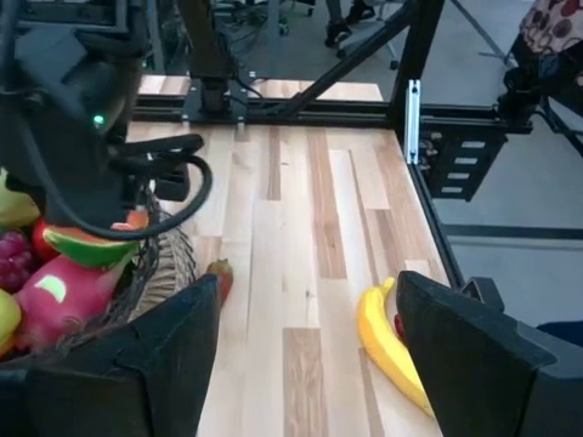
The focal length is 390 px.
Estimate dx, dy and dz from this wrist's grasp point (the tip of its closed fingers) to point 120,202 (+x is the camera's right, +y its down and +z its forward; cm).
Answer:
(-13.0, -3.2, 17.3)

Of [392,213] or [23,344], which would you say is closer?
[23,344]

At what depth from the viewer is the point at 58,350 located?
34.9 cm

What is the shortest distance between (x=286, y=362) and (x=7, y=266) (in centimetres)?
32.0

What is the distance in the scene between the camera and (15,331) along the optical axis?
360 millimetres

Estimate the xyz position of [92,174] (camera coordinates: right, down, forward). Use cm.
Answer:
(-12.7, -2.8, 24.3)

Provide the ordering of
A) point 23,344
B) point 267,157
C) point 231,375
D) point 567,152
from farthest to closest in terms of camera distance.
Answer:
1. point 567,152
2. point 267,157
3. point 231,375
4. point 23,344

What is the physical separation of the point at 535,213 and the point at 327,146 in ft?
5.565

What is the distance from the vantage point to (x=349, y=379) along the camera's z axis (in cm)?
44.6

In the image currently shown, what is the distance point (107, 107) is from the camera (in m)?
0.222

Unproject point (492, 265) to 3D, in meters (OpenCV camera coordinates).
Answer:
(0.869, 0.203, 1.741)

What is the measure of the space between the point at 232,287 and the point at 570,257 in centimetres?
185.6

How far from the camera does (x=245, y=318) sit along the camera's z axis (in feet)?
1.602

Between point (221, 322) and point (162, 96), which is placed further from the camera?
point (162, 96)

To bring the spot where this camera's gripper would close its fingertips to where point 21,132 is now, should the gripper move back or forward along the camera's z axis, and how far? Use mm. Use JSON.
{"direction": "forward", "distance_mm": 98}

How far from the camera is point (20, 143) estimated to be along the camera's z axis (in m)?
0.214

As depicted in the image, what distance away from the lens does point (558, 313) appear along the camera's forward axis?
1.595m

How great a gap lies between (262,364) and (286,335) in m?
0.046

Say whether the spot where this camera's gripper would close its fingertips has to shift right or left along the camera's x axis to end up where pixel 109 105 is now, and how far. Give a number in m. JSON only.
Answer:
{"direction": "left", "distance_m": 0.111}

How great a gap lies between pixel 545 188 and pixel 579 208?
0.179 m

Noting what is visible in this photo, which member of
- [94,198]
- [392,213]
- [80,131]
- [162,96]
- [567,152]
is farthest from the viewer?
[567,152]

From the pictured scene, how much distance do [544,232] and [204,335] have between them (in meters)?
2.194

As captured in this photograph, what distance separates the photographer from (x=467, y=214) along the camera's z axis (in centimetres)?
194.9

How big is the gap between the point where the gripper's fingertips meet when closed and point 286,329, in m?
0.391

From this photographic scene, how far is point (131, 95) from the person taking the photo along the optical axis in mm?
259

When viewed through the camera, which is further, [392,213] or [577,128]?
[577,128]

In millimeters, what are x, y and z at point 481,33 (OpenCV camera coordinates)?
(1669, -1633, 3544)
